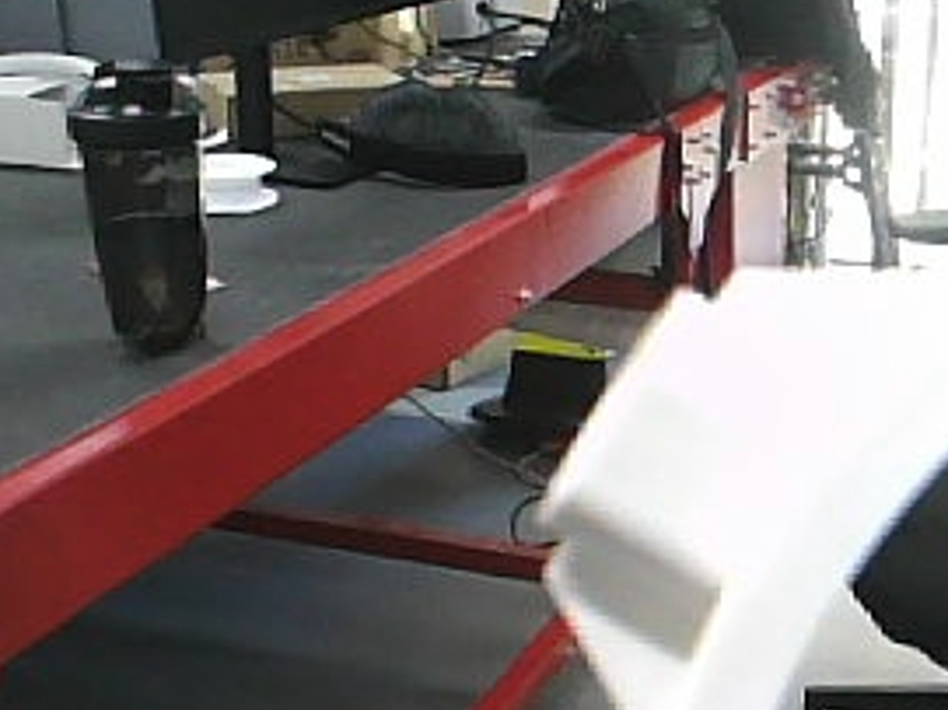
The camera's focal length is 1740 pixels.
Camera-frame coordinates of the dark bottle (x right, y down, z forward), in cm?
(-36.0, -18.5, 117.0)
